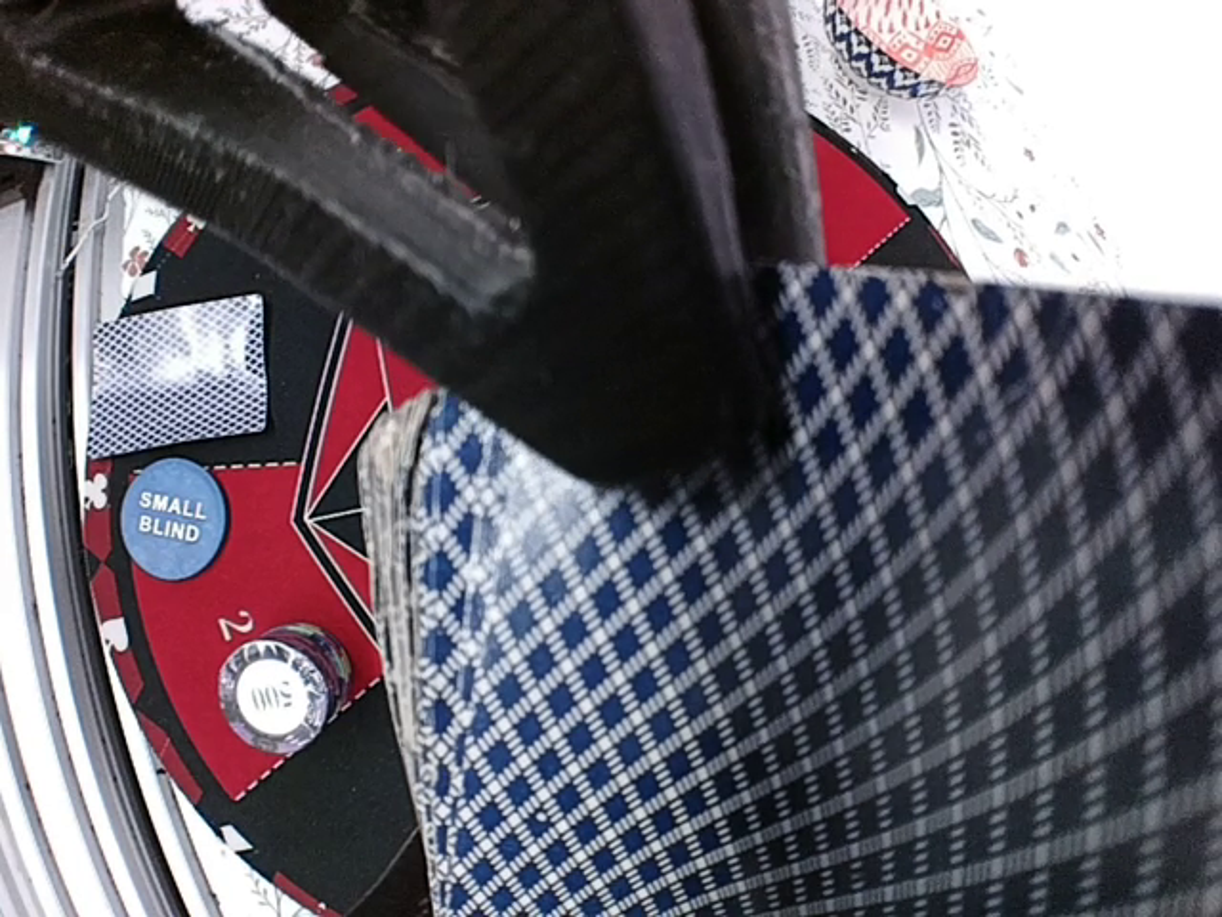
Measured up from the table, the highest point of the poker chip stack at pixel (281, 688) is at 0.040m.
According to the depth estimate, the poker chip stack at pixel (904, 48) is 0.375m from the camera.
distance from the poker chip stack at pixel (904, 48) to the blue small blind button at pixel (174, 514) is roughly 0.522m
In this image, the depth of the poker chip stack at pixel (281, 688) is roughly 0.189m.
